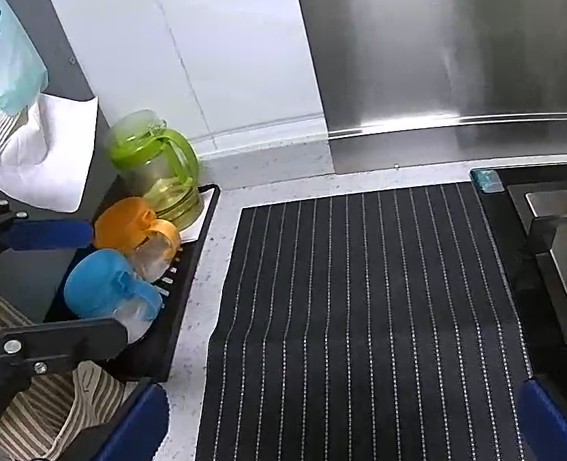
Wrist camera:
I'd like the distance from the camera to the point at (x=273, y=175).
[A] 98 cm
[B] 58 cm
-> [B] 58 cm
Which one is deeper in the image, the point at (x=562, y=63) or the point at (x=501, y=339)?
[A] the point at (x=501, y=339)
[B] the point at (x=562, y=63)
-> [B] the point at (x=562, y=63)
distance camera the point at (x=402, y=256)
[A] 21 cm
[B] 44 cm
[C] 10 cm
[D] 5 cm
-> [B] 44 cm
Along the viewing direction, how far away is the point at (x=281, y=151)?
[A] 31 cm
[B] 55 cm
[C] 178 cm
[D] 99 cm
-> [B] 55 cm
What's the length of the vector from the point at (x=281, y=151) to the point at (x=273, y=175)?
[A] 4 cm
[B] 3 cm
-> [A] 4 cm
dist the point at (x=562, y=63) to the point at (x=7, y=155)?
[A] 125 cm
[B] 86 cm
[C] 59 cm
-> [C] 59 cm
